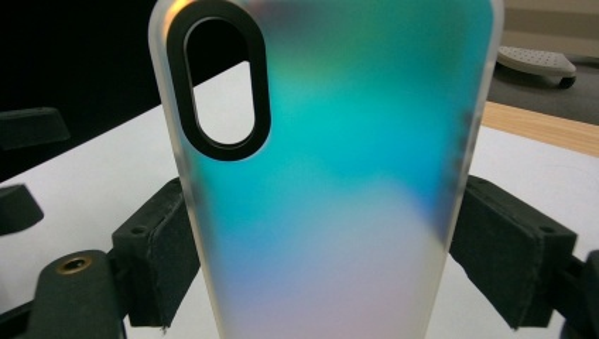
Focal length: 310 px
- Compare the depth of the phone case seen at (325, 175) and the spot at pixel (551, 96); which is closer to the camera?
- The phone case seen at (325, 175).
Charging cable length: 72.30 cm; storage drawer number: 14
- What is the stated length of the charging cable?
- 72.30 cm
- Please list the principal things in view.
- Phone case, black gripper fingers, white surface
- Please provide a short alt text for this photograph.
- A black gripper holds an iridescent, translucent phone case above a white surface.
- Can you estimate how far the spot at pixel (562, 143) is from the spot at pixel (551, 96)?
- 1417 mm.
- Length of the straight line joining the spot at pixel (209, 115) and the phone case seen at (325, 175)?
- 406 mm.
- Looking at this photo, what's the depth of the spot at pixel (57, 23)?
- 787 mm.
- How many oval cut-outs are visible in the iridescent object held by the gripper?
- One
